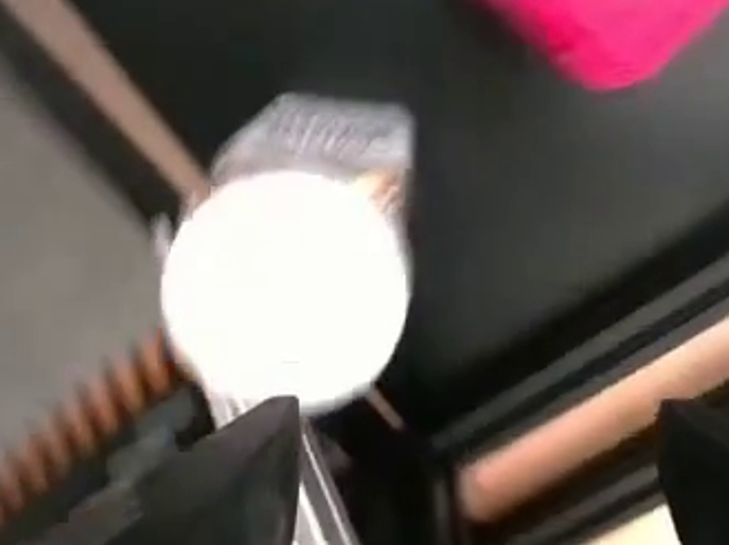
**For alignment with the white-lidded jar at pixel (289, 280), how should the TCP move sideways and vertically in the tool frame? Report lengths in mm. Reply in plain English.**
To line the gripper up with the white-lidded jar at pixel (289, 280), it should move 33 mm to the left and 13 mm up.

**So how far away from us is the white-lidded jar at pixel (289, 280) in this picture? Report lengths in mm. Reply in plain English.**
The z-distance from the camera to the white-lidded jar at pixel (289, 280) is 132 mm.

